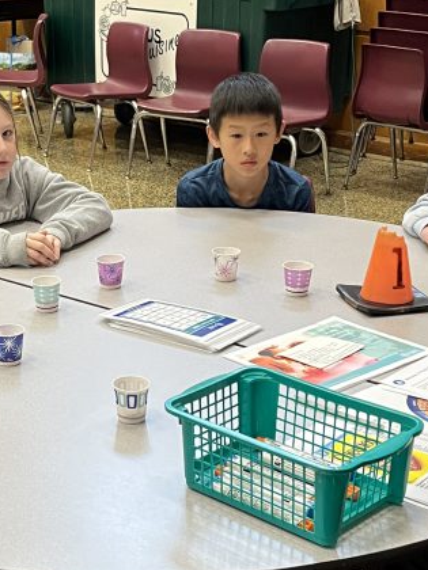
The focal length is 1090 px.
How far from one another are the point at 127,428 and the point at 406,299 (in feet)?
2.67

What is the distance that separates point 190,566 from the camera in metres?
1.42

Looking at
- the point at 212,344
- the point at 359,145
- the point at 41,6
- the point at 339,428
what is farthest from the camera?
the point at 41,6

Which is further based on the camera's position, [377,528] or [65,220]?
[65,220]

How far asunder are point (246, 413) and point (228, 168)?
1471 millimetres

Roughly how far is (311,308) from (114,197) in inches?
156

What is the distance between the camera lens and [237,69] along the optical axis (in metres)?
6.42

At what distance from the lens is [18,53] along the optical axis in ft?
28.3

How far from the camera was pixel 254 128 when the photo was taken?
10.0 ft

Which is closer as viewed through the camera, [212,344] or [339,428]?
[339,428]

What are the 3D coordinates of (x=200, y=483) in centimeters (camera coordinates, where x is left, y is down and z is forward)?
(2, 29, 161)

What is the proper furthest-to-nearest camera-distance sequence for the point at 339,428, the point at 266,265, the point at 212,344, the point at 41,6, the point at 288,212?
1. the point at 41,6
2. the point at 288,212
3. the point at 266,265
4. the point at 212,344
5. the point at 339,428

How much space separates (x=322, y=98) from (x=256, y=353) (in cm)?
424

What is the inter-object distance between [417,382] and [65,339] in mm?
693

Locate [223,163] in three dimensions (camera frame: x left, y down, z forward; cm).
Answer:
(-3, -35, 321)

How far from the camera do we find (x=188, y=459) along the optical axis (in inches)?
63.1

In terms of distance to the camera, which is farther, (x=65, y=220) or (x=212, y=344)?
(x=65, y=220)

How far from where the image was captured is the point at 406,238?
9.53 feet

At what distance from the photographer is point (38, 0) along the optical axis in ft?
27.6

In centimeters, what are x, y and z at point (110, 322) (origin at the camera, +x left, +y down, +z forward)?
(22, 8, 228)

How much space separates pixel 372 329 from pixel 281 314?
204 mm

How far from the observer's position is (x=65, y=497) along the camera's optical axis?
1.58 meters

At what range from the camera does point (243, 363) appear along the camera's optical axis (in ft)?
6.72
